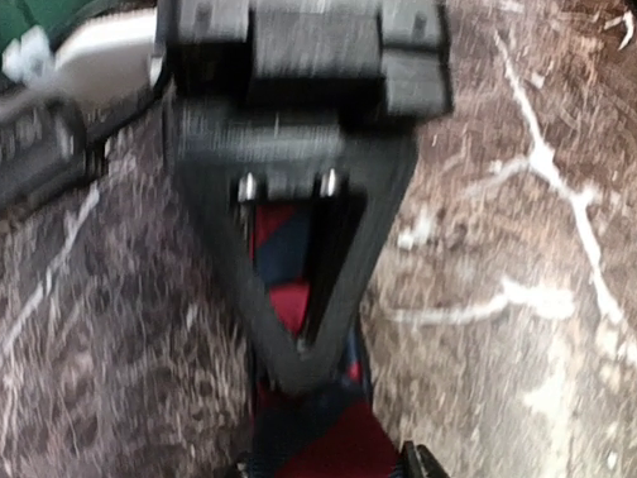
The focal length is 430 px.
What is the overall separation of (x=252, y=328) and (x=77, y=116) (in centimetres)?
7.8

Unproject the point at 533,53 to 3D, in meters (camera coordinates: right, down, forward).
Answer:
(0.124, -0.106, 0.213)

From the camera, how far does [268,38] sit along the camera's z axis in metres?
0.078

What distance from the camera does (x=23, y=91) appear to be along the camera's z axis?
9.3 cm

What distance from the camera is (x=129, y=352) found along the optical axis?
0.157 m

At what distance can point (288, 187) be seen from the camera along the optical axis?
4.15 inches

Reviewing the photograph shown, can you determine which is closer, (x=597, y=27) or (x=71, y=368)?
(x=71, y=368)

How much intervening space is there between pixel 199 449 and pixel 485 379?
0.102 metres

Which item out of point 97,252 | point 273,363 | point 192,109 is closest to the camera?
point 192,109

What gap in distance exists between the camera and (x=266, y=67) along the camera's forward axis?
7.9 cm

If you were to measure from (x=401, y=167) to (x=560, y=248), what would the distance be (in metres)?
0.090

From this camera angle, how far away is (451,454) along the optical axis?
125 mm

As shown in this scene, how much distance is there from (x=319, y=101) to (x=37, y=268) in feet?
0.554

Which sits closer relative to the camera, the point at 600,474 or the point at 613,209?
the point at 600,474

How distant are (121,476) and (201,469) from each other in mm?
33

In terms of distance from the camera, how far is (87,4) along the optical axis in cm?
27.6

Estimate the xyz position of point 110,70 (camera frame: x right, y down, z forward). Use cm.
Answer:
(-5.7, -4.6, 10.3)

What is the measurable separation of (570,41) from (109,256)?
28.3cm

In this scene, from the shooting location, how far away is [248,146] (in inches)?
3.98

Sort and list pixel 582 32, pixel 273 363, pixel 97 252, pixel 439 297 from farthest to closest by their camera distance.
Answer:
pixel 582 32 → pixel 97 252 → pixel 439 297 → pixel 273 363

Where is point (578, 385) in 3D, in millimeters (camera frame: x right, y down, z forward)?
(92, 52, 128)

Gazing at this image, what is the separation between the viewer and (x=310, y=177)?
0.348ft

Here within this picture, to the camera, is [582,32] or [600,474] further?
[582,32]
